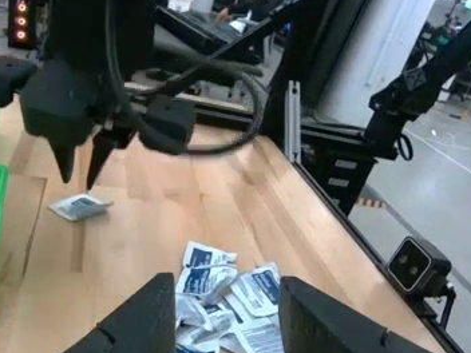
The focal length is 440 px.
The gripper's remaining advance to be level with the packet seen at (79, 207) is 33.1 centimetres.
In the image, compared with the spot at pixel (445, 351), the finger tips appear higher.
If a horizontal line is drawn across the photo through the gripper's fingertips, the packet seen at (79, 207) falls above it.
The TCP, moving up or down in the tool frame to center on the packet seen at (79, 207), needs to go 8.8 centimetres down.
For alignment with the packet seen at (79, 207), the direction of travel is left.
